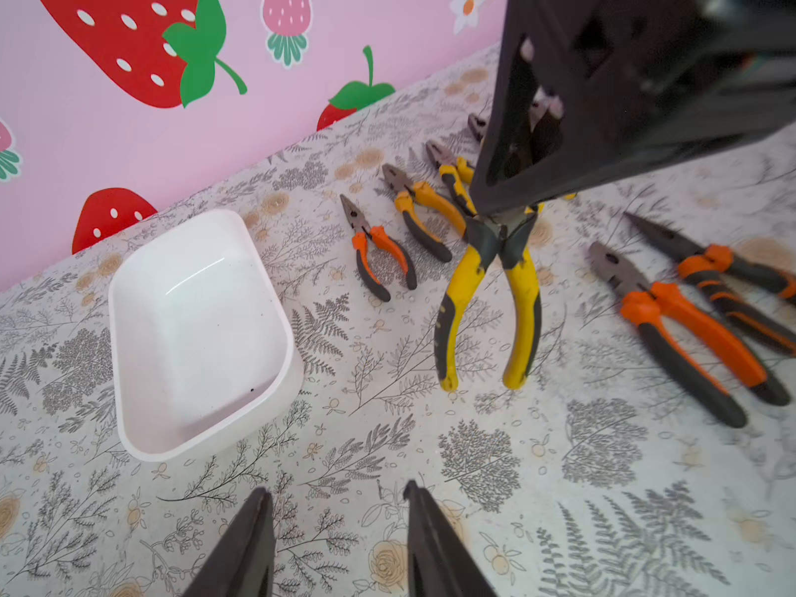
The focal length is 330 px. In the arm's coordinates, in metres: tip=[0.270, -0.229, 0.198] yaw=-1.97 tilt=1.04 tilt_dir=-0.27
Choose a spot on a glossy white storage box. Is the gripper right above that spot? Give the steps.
Glossy white storage box: at (206, 357)
Spot straight below the gripper: (405, 520)
Error right in the image ≈ -0.196 m
Error up in the image ≈ 0.141 m
Image right, in the arm's axes = (cos(yaw), sin(yaw)) = (cos(-1.97), sin(-1.97)) = (-0.389, -0.921)
Image up, in the arm's axes = (-sin(yaw), cos(yaw)) = (0.921, -0.389)
Move = error right × image right + error up × image up = -0.196 × (-0.389, -0.921) + 0.141 × (0.921, -0.389) = (0.206, 0.126) m
New position = tip + move = (0.270, -0.229) + (0.206, 0.126) = (0.476, -0.103) m
Distance to move = √(0.206² + 0.126²) = 0.241 m
Lined up (within 0.02 m)? 0.241 ≥ 0.02, so no
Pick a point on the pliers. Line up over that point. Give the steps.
Pliers: at (365, 233)
Spot straight below the gripper: (405, 520)
Error right in the image ≈ -0.018 m
Error up in the image ≈ 0.257 m
Image right, in the arm's axes = (cos(yaw), sin(yaw)) = (cos(-1.97), sin(-1.97)) = (-0.389, -0.921)
Image up, in the arm's axes = (-sin(yaw), cos(yaw)) = (0.921, -0.389)
Move = error right × image right + error up × image up = -0.018 × (-0.389, -0.921) + 0.257 × (0.921, -0.389) = (0.244, -0.083) m
New position = tip + move = (0.270, -0.229) + (0.244, -0.083) = (0.514, -0.312) m
Distance to move = √(0.244² + (-0.083)²) = 0.258 m
Lined up before the move (within 0.02 m)? 0.258 ≥ 0.02, so no
